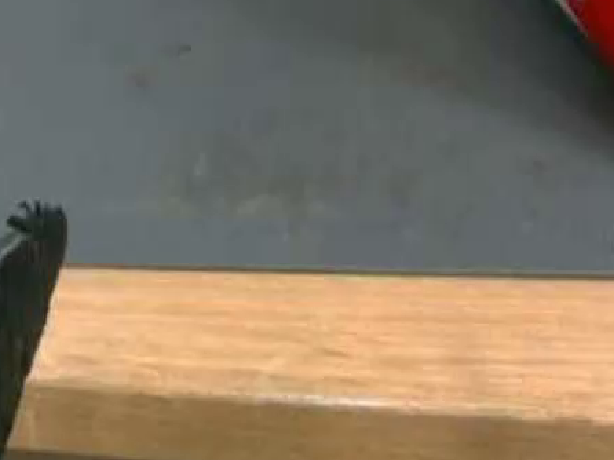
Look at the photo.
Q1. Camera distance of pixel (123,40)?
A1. 38.4 cm

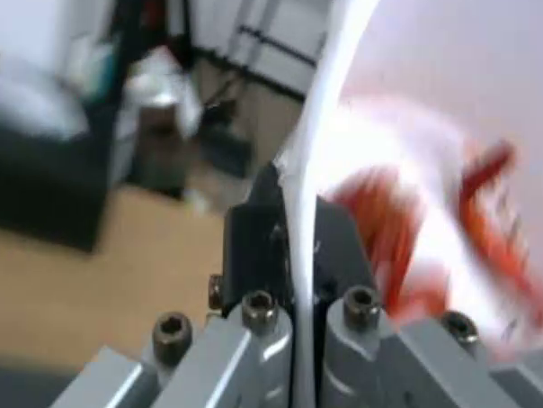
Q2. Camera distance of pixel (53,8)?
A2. 51.2 cm

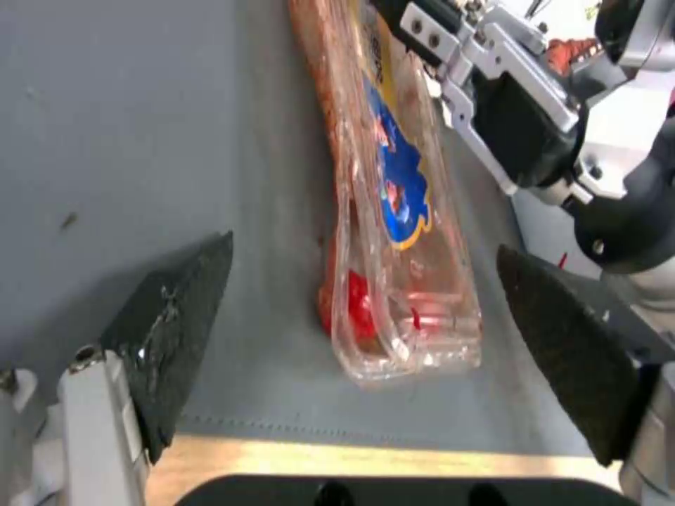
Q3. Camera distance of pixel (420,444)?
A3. 17.8 cm

